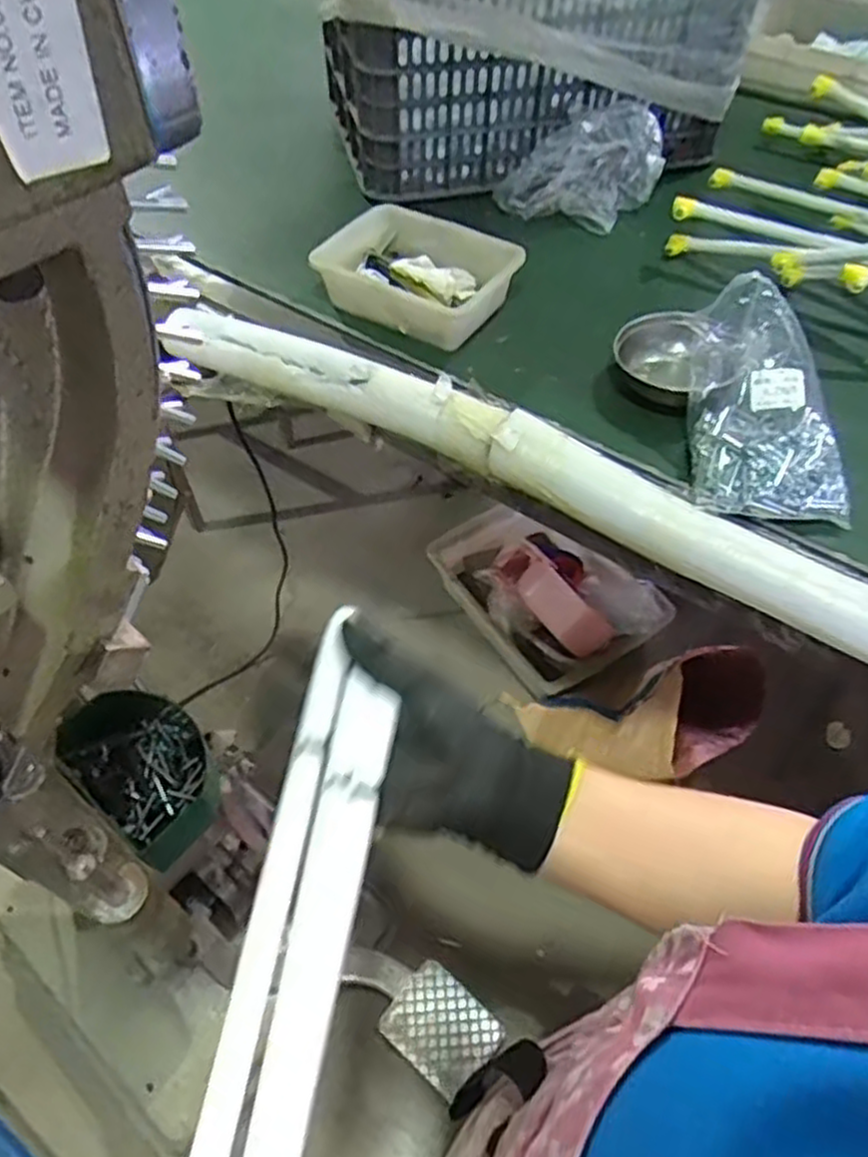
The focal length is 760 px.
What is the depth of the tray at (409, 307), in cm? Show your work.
Edge pixels: (327, 238), (502, 306)
Physical size ≈ 25.0 cm
Size in the image = √((502 - 327)² + (306 - 238)²) = 188 px
Distance from the camera = focal length · physical size / size in the image = 760 · 25.0 / 188 = 101.1 cm
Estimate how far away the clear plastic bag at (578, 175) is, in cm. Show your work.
Edge pixels: (523, 220), (654, 113)
Physical size ≈ 25.5 cm
Size in the image = √((654 - 523)² + (220 - 113)²) = 169 px
Distance from the camera = focal length · physical size / size in the image = 760 · 25.5 / 169 = 114.7 cm
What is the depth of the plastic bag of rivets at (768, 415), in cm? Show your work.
Edge pixels: (754, 271), (772, 521)
Physical size ≈ 27.4 cm
Size in the image = √((772 - 754)² + (521 - 271)²) = 251 px
Distance from the camera = focal length · physical size / size in the image = 760 · 27.4 / 251 = 83.0 cm
